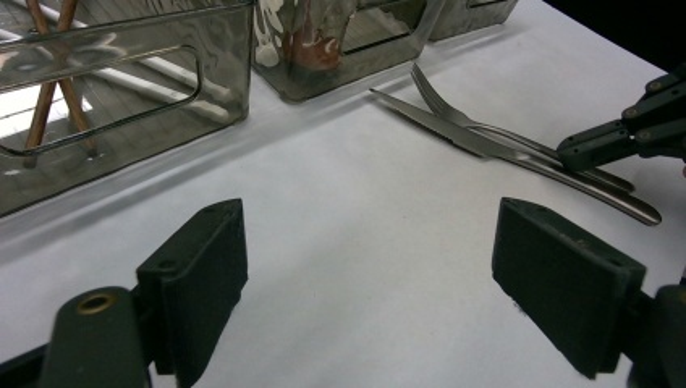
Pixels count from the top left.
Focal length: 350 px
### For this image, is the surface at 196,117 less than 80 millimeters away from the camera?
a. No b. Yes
a. No

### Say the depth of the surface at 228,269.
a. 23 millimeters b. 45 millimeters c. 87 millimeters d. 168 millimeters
c. 87 millimeters

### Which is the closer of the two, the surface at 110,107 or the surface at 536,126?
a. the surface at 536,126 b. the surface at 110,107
b. the surface at 110,107

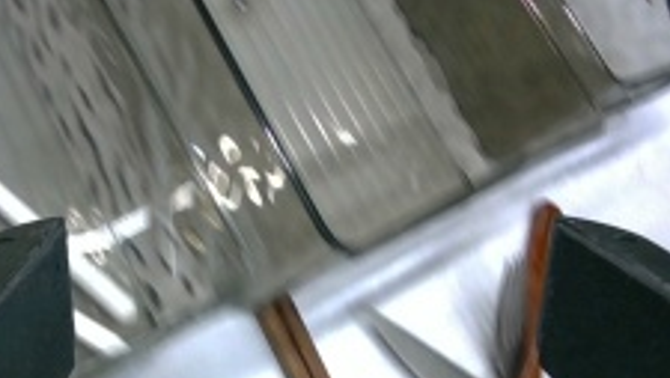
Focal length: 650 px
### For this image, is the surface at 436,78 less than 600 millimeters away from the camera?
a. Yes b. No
a. Yes

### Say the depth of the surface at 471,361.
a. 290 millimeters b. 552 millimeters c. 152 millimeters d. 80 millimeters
a. 290 millimeters

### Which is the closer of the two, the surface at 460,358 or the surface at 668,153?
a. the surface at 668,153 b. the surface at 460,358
b. the surface at 460,358

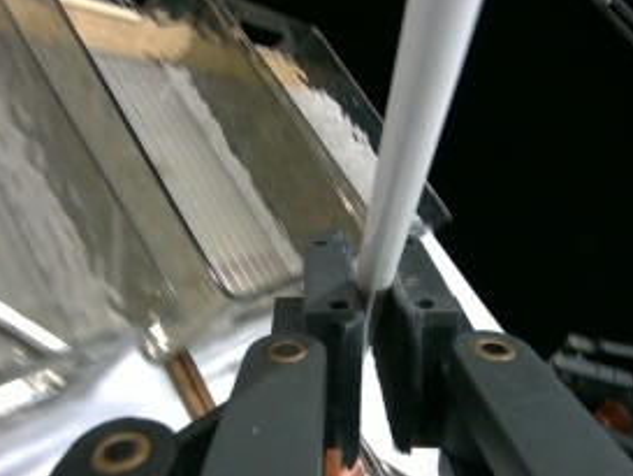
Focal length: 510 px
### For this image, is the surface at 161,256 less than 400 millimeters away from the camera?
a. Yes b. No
a. Yes

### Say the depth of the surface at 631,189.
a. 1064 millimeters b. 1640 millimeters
a. 1064 millimeters

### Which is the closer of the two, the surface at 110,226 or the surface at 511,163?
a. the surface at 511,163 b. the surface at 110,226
b. the surface at 110,226

